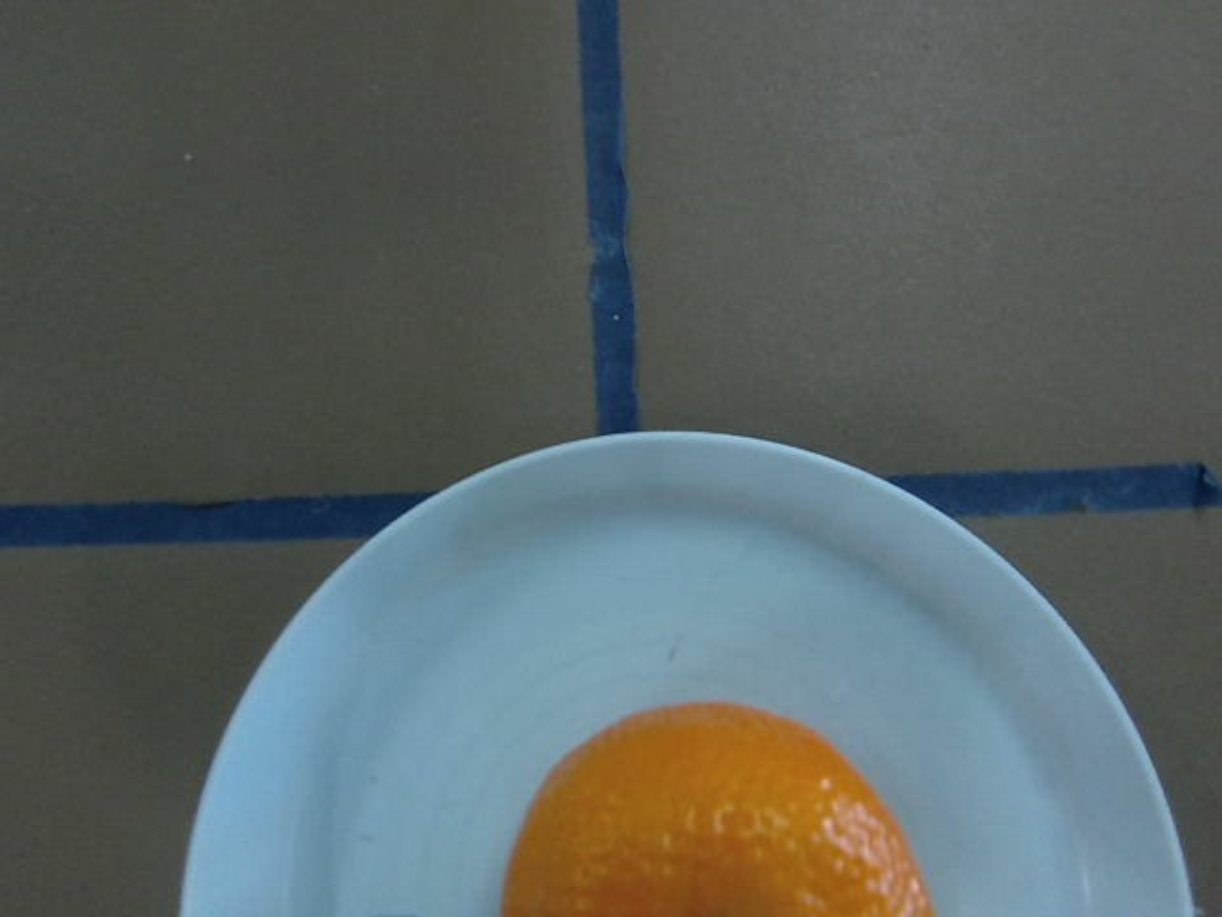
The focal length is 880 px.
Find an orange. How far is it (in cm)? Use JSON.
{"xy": [716, 810], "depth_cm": 15.4}
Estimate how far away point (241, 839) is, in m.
0.18
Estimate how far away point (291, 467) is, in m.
0.20
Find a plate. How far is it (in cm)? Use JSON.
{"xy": [571, 574], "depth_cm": 18.9}
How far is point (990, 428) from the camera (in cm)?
19.6
